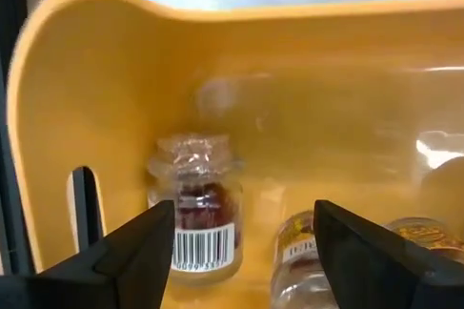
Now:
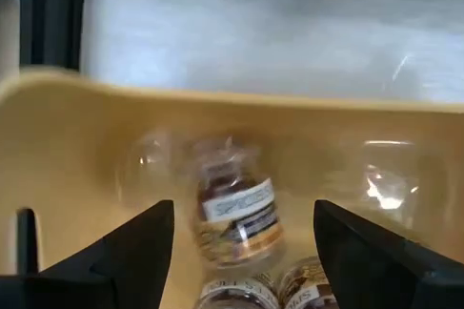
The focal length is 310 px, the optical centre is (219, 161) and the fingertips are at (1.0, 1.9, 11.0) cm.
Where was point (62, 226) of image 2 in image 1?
[119, 184]
